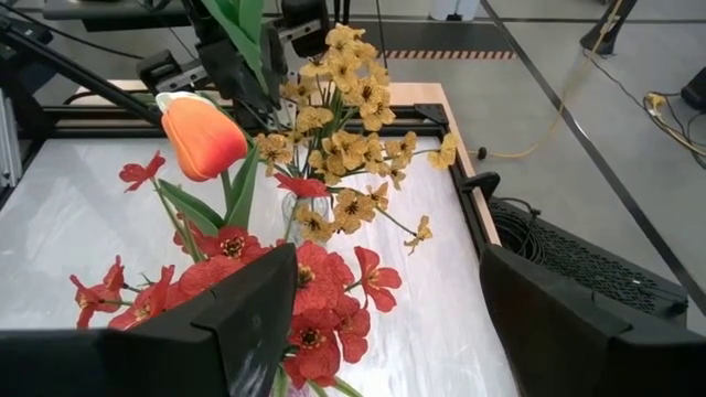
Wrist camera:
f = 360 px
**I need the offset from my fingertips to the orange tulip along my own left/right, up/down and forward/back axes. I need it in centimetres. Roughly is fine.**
9 cm left, 2 cm up, 8 cm forward

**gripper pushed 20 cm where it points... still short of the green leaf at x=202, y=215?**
no

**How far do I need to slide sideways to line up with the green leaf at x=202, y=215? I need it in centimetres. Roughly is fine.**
10 cm left

